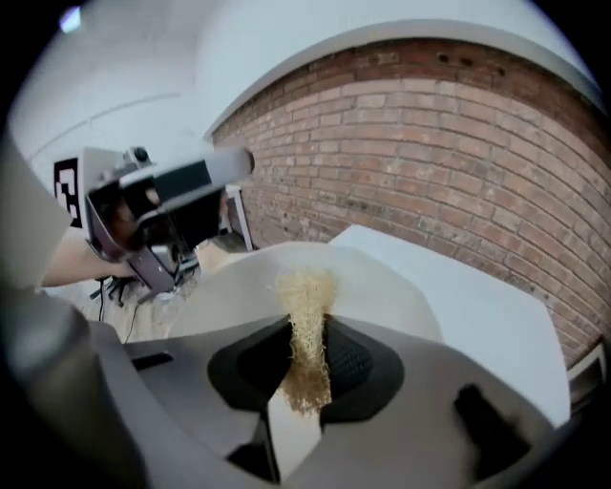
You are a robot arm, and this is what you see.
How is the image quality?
Soft, with fisheye distortion and dark corners.
Find the depth of point (333,168). Round it. Answer in a sentence.
From where the picture was taken, point (333,168) is about 25 inches away.
Tell me how far into the scene point (208,123) sits, measured from the camera. Round it. Tell me briefly.
Point (208,123) has a depth from the camera of 44 inches.
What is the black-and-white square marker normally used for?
It is normally used to help a camera track position and orientation.
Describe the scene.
A gripper with black fingers holds a rough, straw-coloured fibrous object over a pale surface. A curved-looking brick wall runs behind it, with a white wall above. On the left, another handheld device is visible near a black-and-white square marker and part of an arm.
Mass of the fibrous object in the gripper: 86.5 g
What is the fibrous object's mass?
86.5 g
Looking at this photo, would you say the straw-coloured scrubber at (306,320) is nearer to the camera than point (292,127)?
yes
